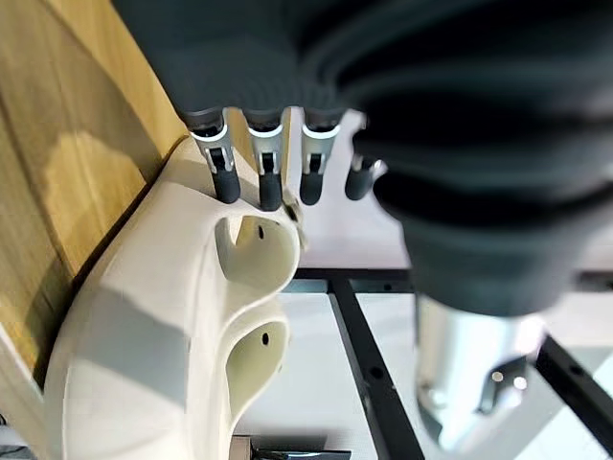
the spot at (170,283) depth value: 10.9 centimeters
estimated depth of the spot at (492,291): 6.0 centimeters
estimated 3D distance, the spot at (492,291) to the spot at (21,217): 12.3 centimeters
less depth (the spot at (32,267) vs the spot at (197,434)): The spot at (32,267)
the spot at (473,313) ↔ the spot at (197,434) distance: 10.7 centimeters
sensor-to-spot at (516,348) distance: 7.8 centimeters
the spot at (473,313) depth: 6.8 centimeters
